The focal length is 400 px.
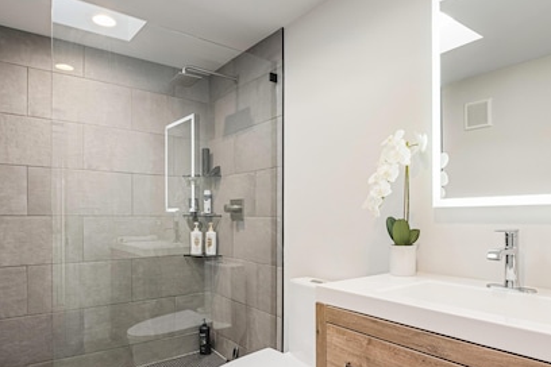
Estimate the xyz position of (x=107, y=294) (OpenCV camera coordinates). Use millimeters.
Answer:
(-858, 577, 2071)

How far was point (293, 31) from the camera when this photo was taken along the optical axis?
8.37 feet

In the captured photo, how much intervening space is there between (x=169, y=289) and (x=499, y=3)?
2.06 m

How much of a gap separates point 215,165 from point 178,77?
0.53 m

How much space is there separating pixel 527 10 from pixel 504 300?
1.02 meters

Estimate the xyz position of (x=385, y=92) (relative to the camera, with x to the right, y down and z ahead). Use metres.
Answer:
(0.51, -0.42, 1.86)

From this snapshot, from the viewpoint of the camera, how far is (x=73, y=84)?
81.9 inches

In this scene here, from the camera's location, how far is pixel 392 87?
1.83 metres

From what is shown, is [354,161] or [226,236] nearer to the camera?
[354,161]

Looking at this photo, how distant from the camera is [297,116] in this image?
247 cm

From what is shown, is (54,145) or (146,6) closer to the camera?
(54,145)

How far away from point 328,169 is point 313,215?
0.28 metres

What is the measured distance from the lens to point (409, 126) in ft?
5.69

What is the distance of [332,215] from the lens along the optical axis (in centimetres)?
214

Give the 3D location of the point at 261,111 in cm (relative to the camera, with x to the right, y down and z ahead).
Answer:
(-8, -45, 262)

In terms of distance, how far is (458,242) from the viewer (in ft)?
4.96

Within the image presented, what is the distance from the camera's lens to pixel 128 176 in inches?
83.5

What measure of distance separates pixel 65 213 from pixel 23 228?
2.99ft

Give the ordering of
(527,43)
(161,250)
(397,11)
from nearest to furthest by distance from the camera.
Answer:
(527,43), (397,11), (161,250)

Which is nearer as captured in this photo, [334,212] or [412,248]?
[412,248]

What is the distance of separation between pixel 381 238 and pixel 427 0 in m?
1.04

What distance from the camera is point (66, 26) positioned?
2055 millimetres

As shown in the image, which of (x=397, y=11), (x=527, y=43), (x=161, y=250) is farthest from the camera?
(x=161, y=250)
